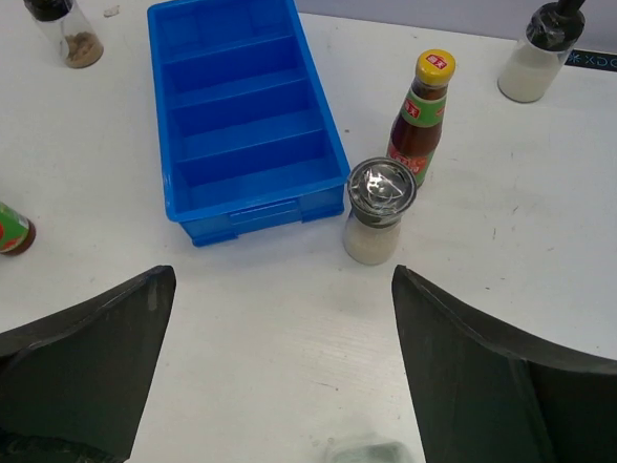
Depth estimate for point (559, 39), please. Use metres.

0.477 metres

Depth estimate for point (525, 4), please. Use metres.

0.577 metres

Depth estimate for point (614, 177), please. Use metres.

0.515 metres

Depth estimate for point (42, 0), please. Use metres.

0.544 metres

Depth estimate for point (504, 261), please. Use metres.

0.476 metres

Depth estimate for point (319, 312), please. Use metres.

0.460 metres

